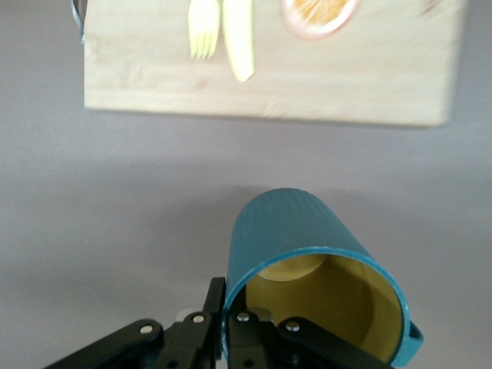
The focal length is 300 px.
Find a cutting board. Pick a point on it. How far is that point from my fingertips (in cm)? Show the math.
Where the fingertips would meet: at (228, 294), depth ≈ 16.4 cm
Cutting board: at (385, 69), depth ≈ 24.7 cm
Ahead = object depth − fingertip depth = 24.7 − 16.4 = 8.3 cm
Right of the fingertips ≈ 12.6 cm
Down from the fingertips ≈ -15.7 cm
Total distance = √(ahead² + right² + down²) = √(8.3² + 12.6² + (-15.7)²) = 21.8 cm
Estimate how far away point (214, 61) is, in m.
0.261
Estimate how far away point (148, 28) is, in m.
0.263
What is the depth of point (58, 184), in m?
0.315
